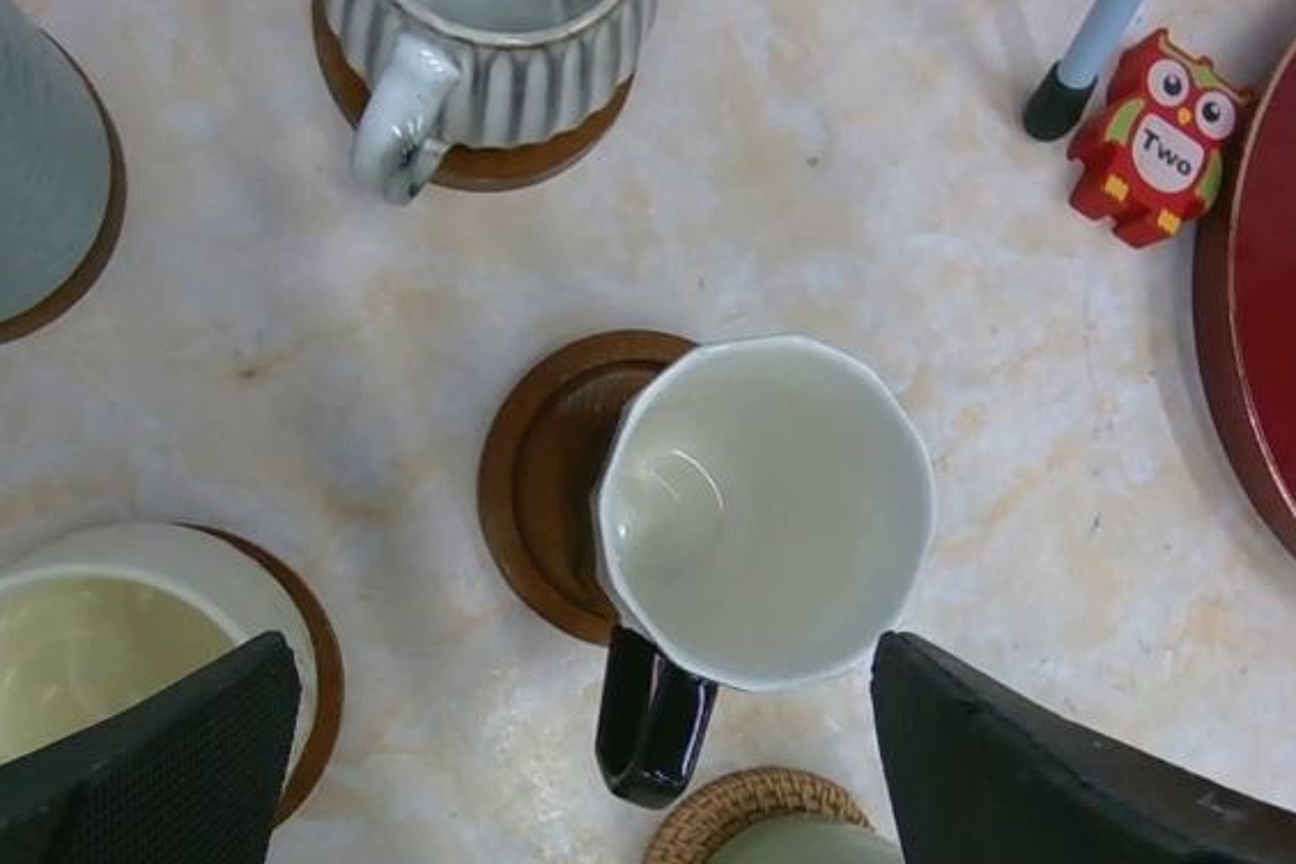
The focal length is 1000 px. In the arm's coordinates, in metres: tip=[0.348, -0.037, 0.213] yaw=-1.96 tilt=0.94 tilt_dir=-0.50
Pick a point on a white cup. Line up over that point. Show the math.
White cup: at (76, 669)
Spot straight below the gripper: (496, 621)
Gap right in the picture ≈ -0.130 m
Gap up in the picture ≈ -0.015 m
Picture right, in the arm's axes = (cos(yaw), sin(yaw)) = (cos(-1.96), sin(-1.96)) = (-0.379, -0.925)
Picture up, in the arm's axes = (-sin(yaw), cos(yaw)) = (0.925, -0.379)
Move = gap right × picture right + gap up × picture up = -0.130 × (-0.379, -0.925) + (-0.015) × (0.925, -0.379) = (0.035, 0.126) m
New position = tip + move = (0.348, -0.037) + (0.035, 0.126) = (0.383, 0.089) m
Distance to move = √(0.035² + 0.126²) = 0.131 m
Lined up already (within 0.02 m)? 0.131 ≥ 0.02, so no
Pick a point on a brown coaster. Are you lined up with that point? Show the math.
Brown coaster: at (550, 437)
Spot straight below the gripper: (496, 621)
Gap right in the picture ≈ 0.018 m
Gap up in the picture ≈ 0.062 m
Picture right, in the arm's axes = (cos(yaw), sin(yaw)) = (cos(-1.96), sin(-1.96)) = (-0.379, -0.925)
Picture up, in the arm's axes = (-sin(yaw), cos(yaw)) = (0.925, -0.379)
Move = gap right × picture right + gap up × picture up = 0.018 × (-0.379, -0.925) + 0.062 × (0.925, -0.379) = (0.051, -0.040) m
New position = tip + move = (0.348, -0.037) + (0.051, -0.040) = (0.399, -0.077) m
Distance to move = √(0.051² + (-0.040)²) = 0.065 m
Lined up (within 0.02 m)? 0.065 ≥ 0.02, so no
